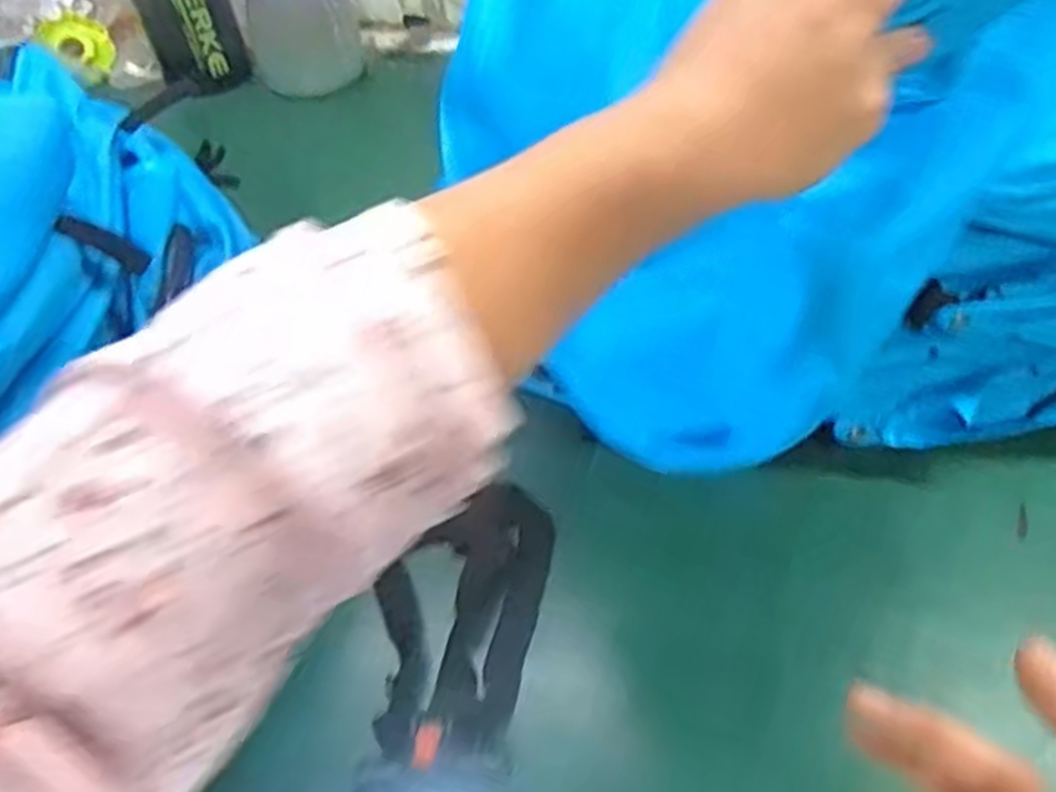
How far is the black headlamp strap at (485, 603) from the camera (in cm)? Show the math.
Edge pixels: (496, 481), (423, 769)
True size ≈ 17.0 cm
Size in pixels = √((496 − 423)² + (769 − 481)²) = 297 px
Focal length ≈ 880 px
Depth = focal length × true size / size in pixels = 880 × 17.0 / 297 = 50.4 cm
